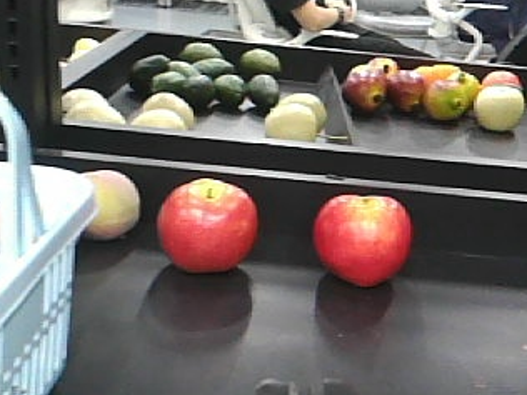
[request] Looking at the picture, what's the actual width of the red apple seen at (209, 217)?
a) 9.8 centimetres
b) 6.9 centimetres
c) 13.9 centimetres
[reply] a
[request] How far back from the lens is the red apple seen at (209, 217)?
a) 217.7 centimetres
b) 47.7 centimetres
c) 131.2 centimetres
d) 79.1 centimetres
[reply] d
